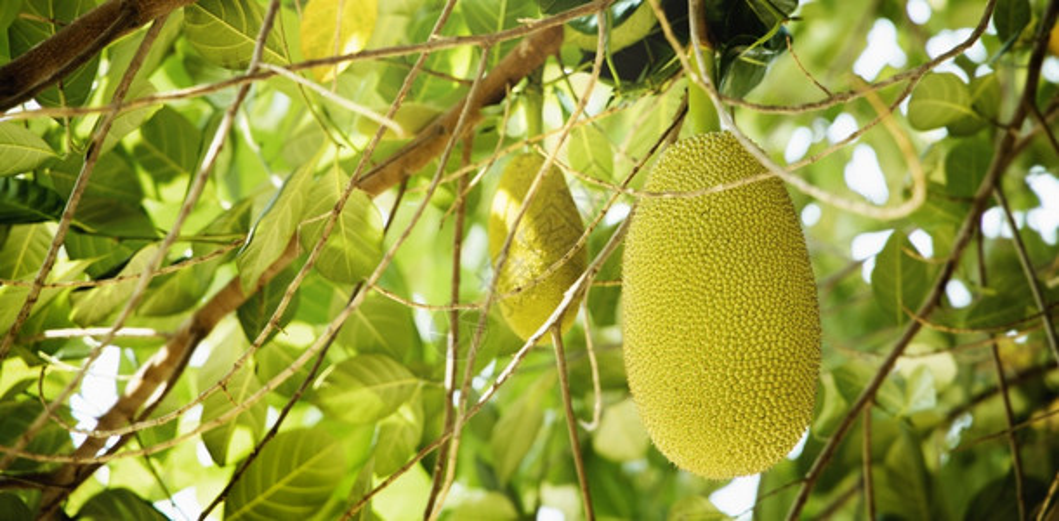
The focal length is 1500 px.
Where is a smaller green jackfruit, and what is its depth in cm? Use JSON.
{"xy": [535, 245], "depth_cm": 186.4}
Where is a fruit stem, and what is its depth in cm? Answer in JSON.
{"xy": [702, 99], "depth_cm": 178.9}
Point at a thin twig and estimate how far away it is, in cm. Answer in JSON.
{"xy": [592, 367], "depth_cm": 182.8}
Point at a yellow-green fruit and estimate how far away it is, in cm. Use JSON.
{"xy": [719, 313], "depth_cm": 159.0}
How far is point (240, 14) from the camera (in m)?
1.726
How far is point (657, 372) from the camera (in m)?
1.610
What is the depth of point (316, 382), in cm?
204.5
